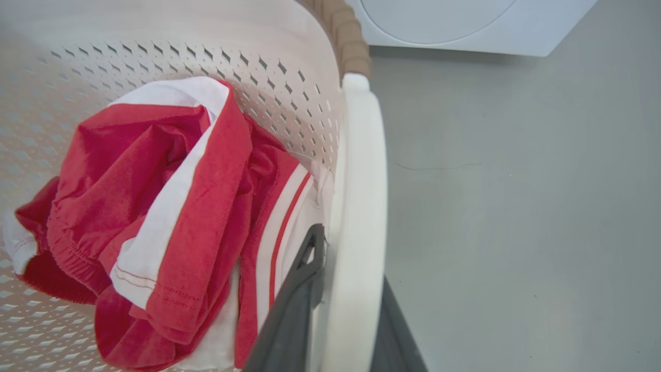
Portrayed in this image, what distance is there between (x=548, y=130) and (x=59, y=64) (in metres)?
0.363

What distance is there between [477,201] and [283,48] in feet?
0.591

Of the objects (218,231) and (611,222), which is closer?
(218,231)

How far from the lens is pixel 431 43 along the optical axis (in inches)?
7.24

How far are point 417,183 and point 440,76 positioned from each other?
100mm

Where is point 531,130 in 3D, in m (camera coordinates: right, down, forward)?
(0.166, -0.045, 0.205)

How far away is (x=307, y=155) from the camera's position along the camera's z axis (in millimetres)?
186

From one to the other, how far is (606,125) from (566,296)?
0.463 ft

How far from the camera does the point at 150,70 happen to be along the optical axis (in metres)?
0.157

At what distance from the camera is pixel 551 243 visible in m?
0.187

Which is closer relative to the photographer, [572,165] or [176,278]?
[176,278]

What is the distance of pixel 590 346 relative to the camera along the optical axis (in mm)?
169

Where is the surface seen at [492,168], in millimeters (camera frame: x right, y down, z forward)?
(132, -14, 205)

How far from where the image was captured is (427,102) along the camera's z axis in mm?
223

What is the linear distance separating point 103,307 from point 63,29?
0.583 feet

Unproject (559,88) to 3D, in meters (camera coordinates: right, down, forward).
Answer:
(0.194, -0.083, 0.207)

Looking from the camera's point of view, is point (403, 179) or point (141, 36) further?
point (403, 179)

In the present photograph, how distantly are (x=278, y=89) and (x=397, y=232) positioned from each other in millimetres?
139

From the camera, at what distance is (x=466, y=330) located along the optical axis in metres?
0.185

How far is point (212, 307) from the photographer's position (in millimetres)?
145

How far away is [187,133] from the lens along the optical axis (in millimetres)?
173
